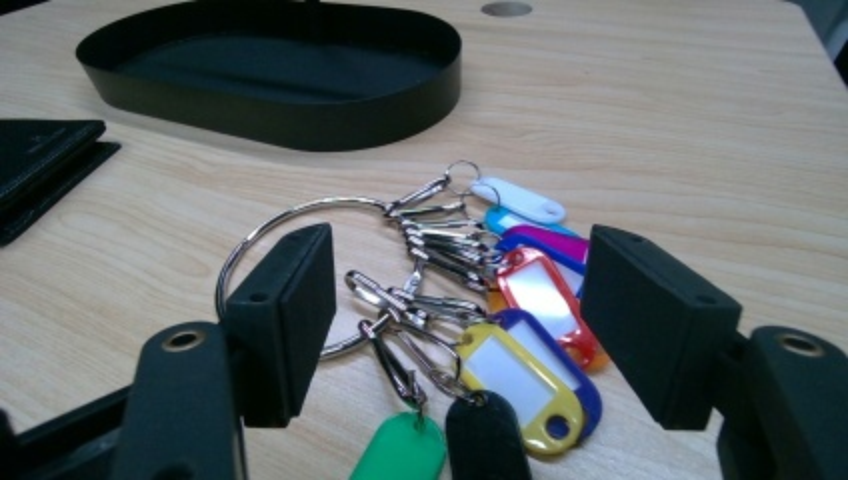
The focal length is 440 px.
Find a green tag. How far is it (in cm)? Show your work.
Position in the image: (405, 453)
Opposite edges: (368, 446), (444, 446)
Apparent size = 444 - 368 = 76 px
True size ≈ 2.2 cm
Distance = focal length * true size / apparent size = 440 * 2.2 / 76 = 12.7 cm
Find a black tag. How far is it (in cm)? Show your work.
Position in the image: (487, 455)
Opposite edges: (449, 444), (518, 432)
Apparent size = sqrt((518 - 449)^2 + (444 - 432)^2) = 70 px
True size ≈ 2.0 cm
Distance = focal length * true size / apparent size = 440 * 2.0 / 70 = 12.6 cm
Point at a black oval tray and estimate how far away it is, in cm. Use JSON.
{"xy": [323, 77], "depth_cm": 32.0}
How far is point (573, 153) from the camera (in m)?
0.238
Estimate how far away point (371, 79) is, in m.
0.311
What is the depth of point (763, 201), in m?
0.202
